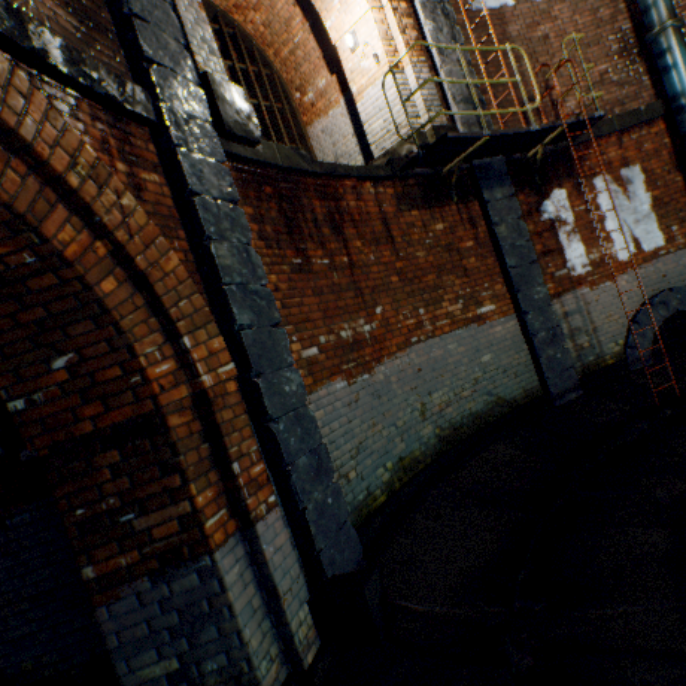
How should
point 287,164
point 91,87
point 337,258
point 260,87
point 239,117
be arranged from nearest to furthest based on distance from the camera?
1. point 91,87
2. point 239,117
3. point 287,164
4. point 337,258
5. point 260,87

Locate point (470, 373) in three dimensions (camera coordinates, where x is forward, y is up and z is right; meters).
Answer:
(7.19, -0.48, 1.98)

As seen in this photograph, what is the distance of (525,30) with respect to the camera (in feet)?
27.9

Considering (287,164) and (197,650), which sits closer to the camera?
(197,650)

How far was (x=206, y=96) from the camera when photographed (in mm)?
4724

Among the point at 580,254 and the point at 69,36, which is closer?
the point at 69,36

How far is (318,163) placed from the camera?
6061mm

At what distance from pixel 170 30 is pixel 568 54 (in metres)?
7.43

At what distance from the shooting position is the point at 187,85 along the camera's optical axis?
14.4ft

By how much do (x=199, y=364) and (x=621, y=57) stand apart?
9599 millimetres

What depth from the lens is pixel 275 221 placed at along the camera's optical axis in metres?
5.28

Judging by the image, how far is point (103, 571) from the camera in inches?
126

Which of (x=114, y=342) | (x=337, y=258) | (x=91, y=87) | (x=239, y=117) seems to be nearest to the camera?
(x=114, y=342)

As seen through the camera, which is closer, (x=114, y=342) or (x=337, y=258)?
(x=114, y=342)

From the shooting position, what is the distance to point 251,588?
133 inches

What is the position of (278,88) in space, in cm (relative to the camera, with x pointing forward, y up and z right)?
(998, 517, -127)

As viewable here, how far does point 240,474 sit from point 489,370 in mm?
5043

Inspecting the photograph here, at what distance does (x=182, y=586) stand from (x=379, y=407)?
311cm

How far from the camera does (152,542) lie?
126 inches

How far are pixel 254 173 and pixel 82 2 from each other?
1.89 meters

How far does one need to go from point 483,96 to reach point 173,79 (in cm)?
598

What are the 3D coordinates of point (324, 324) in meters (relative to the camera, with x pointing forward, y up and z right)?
(5.45, 0.20, -0.19)

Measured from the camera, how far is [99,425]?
10.5ft
